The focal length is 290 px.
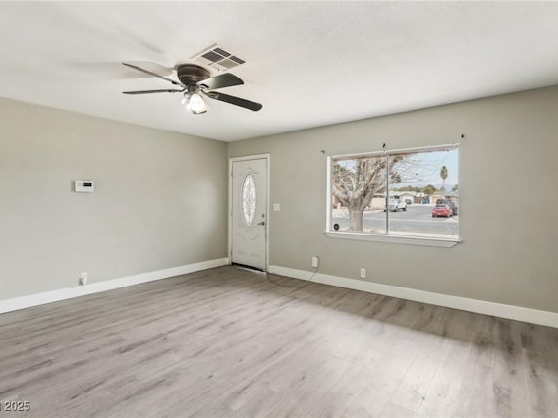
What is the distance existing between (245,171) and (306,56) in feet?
11.9

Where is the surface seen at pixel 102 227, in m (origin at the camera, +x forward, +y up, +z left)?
(4.39, -0.27, 2.64)

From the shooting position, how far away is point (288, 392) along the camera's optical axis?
6.59 feet

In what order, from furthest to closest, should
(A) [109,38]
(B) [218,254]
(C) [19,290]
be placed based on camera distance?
(B) [218,254] > (C) [19,290] > (A) [109,38]

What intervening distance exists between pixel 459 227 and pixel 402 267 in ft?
2.93

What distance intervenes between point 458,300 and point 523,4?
10.0 feet

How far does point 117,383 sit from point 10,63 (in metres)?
2.90

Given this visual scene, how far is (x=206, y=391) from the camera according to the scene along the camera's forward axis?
205 cm

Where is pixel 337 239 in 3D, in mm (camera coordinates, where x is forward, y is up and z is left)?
(4551, -495, -942)

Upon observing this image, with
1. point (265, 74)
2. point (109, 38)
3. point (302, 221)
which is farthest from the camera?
point (302, 221)

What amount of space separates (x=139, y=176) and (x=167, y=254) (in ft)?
4.73

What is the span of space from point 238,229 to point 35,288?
323 centimetres

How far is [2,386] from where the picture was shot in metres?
2.15

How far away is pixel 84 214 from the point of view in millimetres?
4220

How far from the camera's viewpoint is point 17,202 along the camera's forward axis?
3.67 m

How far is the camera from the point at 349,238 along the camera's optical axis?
14.5ft

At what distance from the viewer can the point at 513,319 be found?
312cm

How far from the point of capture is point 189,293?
13.8 feet

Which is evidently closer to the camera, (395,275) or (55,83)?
(55,83)

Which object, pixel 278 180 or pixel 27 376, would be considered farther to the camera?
pixel 278 180

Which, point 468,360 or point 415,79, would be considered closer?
point 468,360

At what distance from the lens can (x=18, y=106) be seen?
367cm

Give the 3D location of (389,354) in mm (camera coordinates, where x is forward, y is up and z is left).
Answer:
(2484, -1283, -975)
